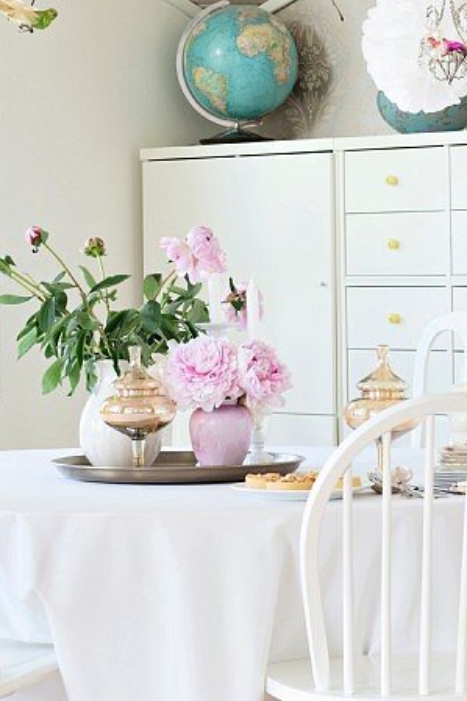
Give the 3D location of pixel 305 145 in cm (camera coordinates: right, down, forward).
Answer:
(21, -60, 523)

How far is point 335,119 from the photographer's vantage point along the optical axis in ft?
18.5

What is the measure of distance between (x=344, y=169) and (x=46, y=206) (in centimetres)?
92

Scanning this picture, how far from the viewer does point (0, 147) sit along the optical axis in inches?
208

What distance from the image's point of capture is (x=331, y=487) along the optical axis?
2.74m

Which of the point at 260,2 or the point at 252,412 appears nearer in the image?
the point at 252,412

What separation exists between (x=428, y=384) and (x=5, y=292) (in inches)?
51.4

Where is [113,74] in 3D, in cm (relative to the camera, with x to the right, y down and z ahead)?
(-38, -87, 560)

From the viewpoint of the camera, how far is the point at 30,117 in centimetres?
534

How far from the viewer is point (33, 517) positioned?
3.08 meters

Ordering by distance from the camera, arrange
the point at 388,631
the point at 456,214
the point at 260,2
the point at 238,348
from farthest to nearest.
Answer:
the point at 260,2 → the point at 456,214 → the point at 238,348 → the point at 388,631

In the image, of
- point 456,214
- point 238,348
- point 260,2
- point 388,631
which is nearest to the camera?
point 388,631

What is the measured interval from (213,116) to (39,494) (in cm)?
254

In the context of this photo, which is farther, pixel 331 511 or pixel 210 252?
pixel 210 252

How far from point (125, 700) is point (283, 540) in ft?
1.28

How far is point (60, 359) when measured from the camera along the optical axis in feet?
11.9

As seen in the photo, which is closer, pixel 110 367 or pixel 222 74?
pixel 110 367

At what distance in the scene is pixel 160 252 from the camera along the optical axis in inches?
217

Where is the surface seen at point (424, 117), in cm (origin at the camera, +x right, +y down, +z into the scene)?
(55, -67, 509)

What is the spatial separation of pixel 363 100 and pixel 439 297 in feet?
2.85

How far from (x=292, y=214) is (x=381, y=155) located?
1.17 ft

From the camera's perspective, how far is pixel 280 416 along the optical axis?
5.33 metres

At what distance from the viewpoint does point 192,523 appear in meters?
3.04
